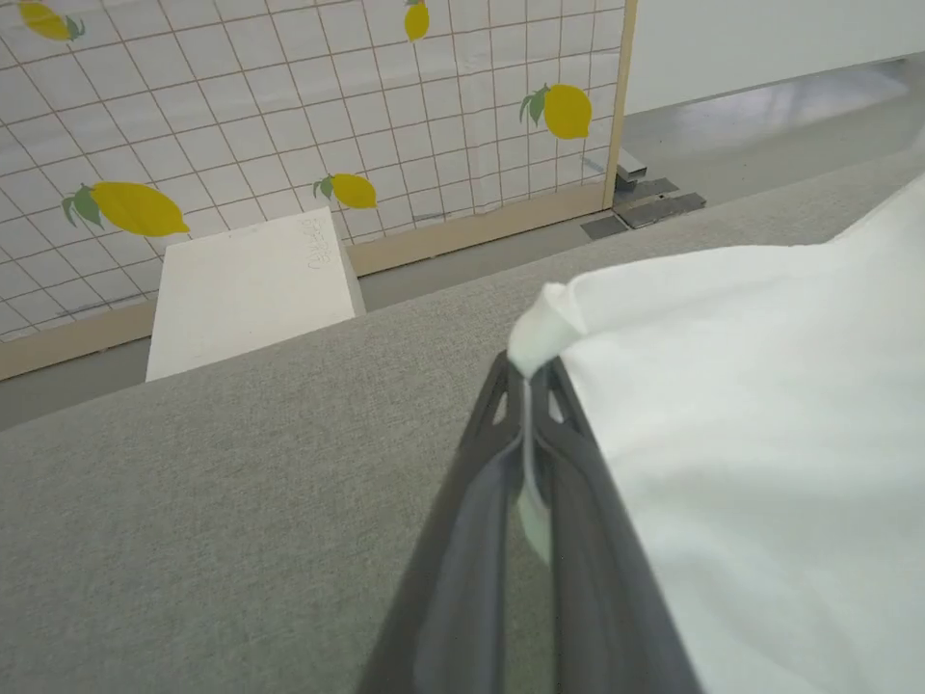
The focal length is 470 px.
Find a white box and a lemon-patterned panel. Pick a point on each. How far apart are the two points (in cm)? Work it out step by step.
White box: at (247, 288), depth ~ 57.1 cm
Lemon-patterned panel: at (232, 116), depth ~ 55.1 cm
Difference across the image ~ 20.3 cm
Depth difference = 57.1 - 55.1 = 2.0 cm
Straight-line distance = sqrt(difference across the image**2 + depth difference**2) = sqrt(20.3**2 + 2.0**2) = 20.4 cm
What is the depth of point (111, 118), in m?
0.503
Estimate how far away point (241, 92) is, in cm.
53.7
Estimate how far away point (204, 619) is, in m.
0.144
